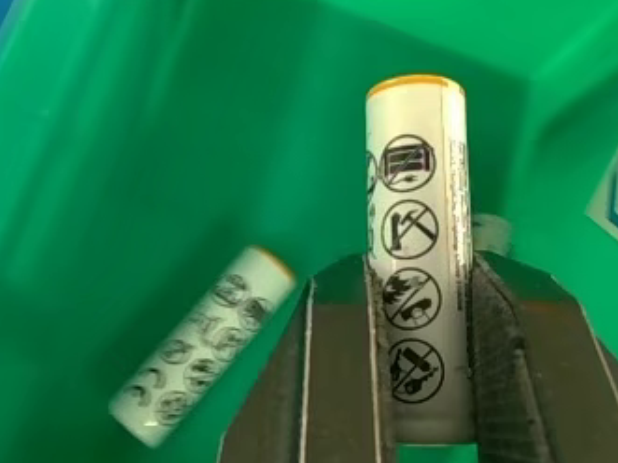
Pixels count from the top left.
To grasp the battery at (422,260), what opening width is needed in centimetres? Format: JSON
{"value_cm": 1.3}
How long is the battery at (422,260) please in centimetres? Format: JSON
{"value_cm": 4.8}
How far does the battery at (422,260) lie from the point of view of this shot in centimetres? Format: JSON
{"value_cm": 9.2}
